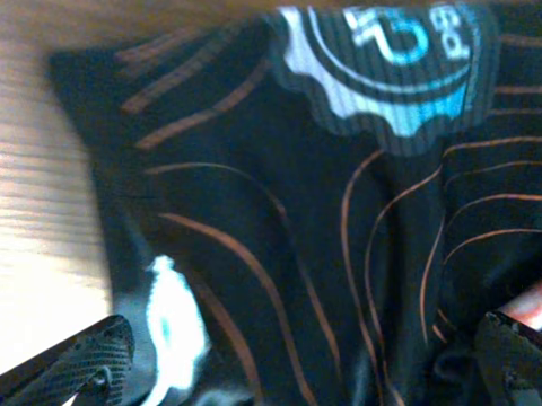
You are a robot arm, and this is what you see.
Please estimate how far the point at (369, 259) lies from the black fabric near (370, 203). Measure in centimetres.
approximately 1.7 centimetres
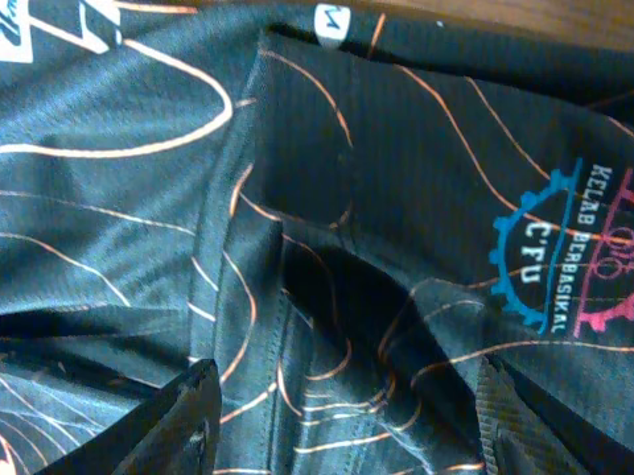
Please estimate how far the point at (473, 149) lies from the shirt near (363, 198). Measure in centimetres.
approximately 2.9 centimetres
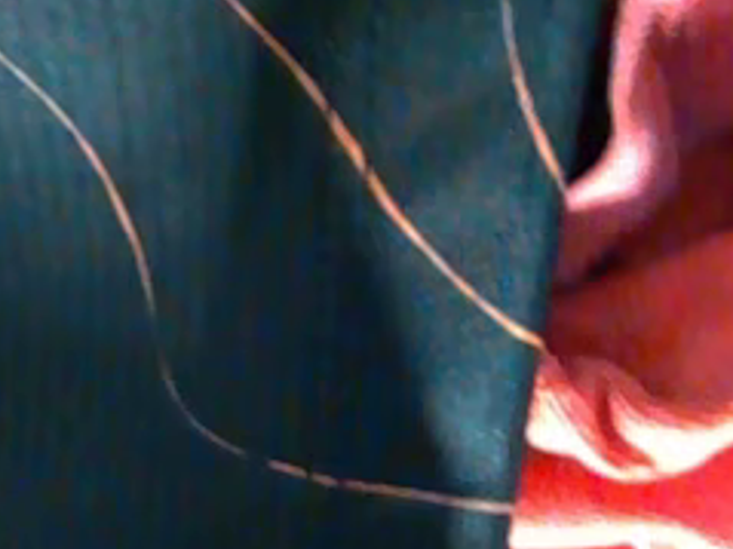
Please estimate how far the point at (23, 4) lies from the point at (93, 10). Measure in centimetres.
approximately 0.6 centimetres
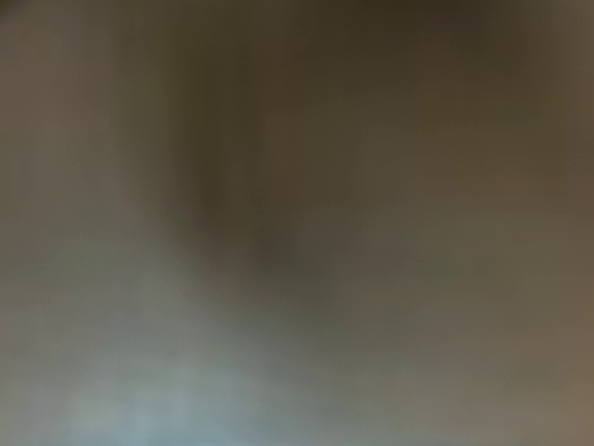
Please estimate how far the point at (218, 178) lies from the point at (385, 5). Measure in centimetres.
approximately 8.1 centimetres
